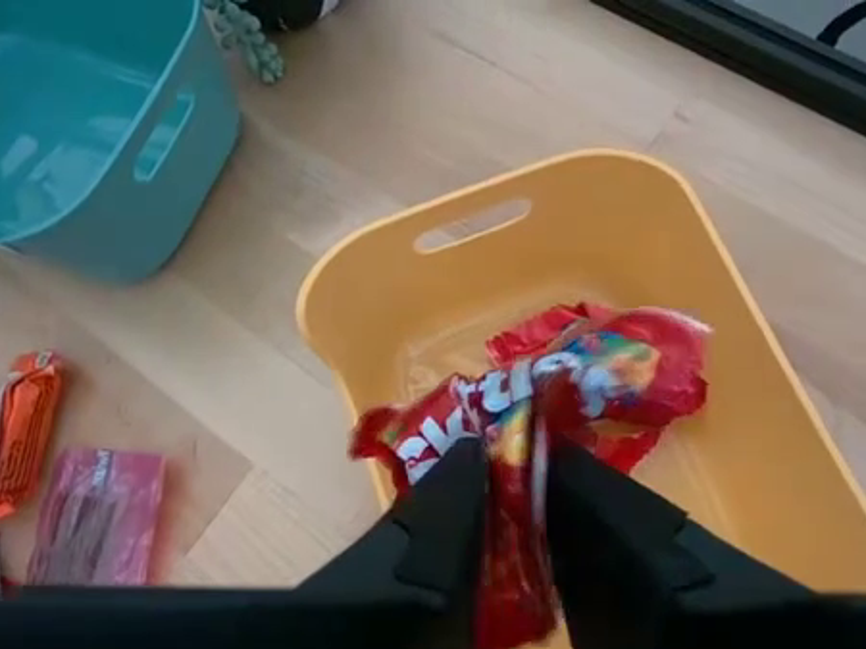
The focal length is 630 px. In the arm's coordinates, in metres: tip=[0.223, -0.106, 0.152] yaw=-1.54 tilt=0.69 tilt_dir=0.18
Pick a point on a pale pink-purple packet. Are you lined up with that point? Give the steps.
Pale pink-purple packet: at (104, 490)
Spot straight below the gripper: (531, 516)
Gap right in the image ≈ -0.189 m
Gap up in the image ≈ 0.011 m
Image right, in the arm's axes = (cos(yaw), sin(yaw)) = (cos(-1.54), sin(-1.54)) = (0.031, -1.000)
Image up, in the arm's axes = (-sin(yaw), cos(yaw)) = (1.000, 0.031)
Move = gap right × image right + gap up × image up = -0.189 × (0.031, -1.000) + 0.011 × (1.000, 0.031) = (0.005, 0.189) m
Goal = tip + move = (0.223, -0.106) + (0.005, 0.189) = (0.228, 0.083) m
Length of the move = √(0.005² + 0.189²) = 0.189 m
Lined up (within 0.02 m)? 0.189 ≥ 0.02, so no
